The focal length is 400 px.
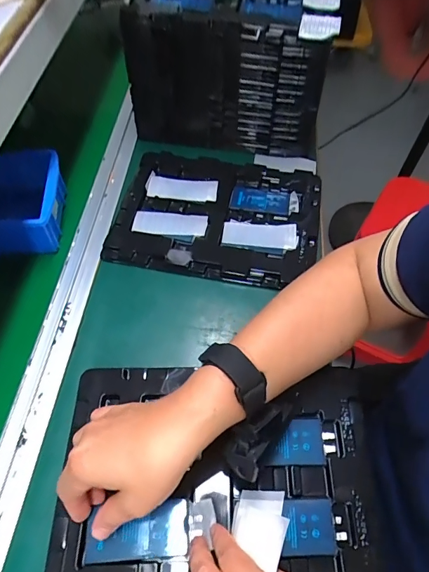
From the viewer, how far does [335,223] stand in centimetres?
156.3

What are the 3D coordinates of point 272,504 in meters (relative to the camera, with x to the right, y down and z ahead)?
(0.047, 0.179, 0.306)

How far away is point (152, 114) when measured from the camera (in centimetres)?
63.2

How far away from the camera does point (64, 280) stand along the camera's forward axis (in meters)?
0.51

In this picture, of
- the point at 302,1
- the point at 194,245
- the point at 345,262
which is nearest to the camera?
the point at 345,262

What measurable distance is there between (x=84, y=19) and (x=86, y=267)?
0.58 m

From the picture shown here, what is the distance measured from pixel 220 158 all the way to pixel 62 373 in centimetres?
40.2

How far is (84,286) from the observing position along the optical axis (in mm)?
511

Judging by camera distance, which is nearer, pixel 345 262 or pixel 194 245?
pixel 345 262

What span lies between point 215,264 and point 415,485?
13.23 inches

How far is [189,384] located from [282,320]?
0.306 feet

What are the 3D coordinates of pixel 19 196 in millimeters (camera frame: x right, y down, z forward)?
(-278, -125, 601)

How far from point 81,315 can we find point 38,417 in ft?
0.42

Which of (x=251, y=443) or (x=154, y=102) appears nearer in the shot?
(x=251, y=443)

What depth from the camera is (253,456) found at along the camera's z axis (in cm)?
29.4

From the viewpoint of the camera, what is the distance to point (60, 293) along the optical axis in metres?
0.50

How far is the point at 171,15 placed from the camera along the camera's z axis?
552 mm

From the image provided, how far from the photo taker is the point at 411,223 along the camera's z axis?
1.014 feet

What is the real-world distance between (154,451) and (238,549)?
101 mm

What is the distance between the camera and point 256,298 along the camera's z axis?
50.3 cm

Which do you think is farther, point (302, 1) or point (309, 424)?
point (302, 1)

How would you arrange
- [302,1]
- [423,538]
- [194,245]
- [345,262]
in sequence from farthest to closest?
[302,1] > [194,245] > [345,262] > [423,538]

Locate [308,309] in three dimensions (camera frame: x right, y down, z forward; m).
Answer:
(0.079, 0.021, 0.327)
